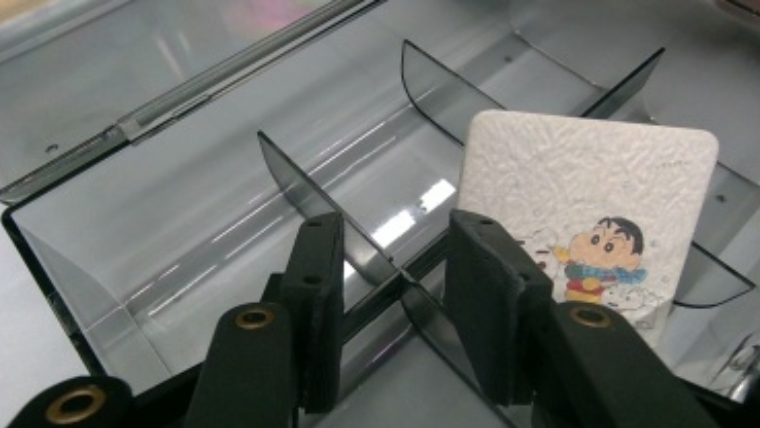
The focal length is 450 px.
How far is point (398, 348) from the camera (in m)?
0.12
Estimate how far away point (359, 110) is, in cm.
16.7
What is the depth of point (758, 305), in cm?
13.0
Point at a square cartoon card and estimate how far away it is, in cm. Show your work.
Position in the image: (590, 186)
Edge pixels: (465, 172), (689, 241)
Span in the image = sqrt((689 - 465)^2 + (241 - 172)^2) = 234 px
Actual span ≈ 5.7 cm
Distance = focal length * actual span / span in the image = 450 * 5.7 / 234 = 11.0 cm
